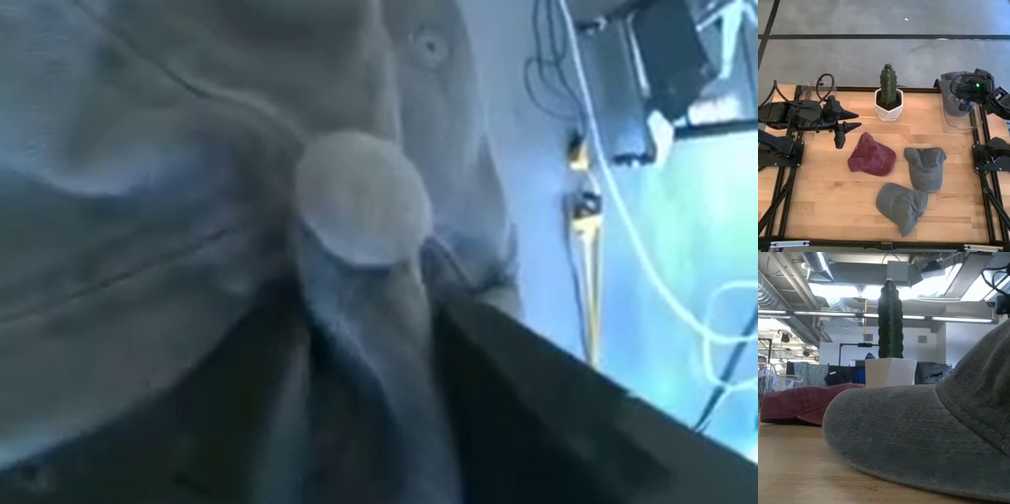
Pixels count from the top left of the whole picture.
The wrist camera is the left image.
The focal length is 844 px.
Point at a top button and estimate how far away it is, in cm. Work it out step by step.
Position in the image: (357, 203)
Opposite edges: (296, 200), (427, 200)
Apparent size = 427 - 296 = 131 px
Real size ≈ 1.6 cm
Distance from the camera = focal length * real size / apparent size = 844 * 1.6 / 131 = 10.3 cm
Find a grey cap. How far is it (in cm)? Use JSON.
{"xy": [42, 169], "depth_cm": 11.4}
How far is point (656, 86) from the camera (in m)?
2.925
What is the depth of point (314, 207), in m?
0.097
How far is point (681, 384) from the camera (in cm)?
319.7
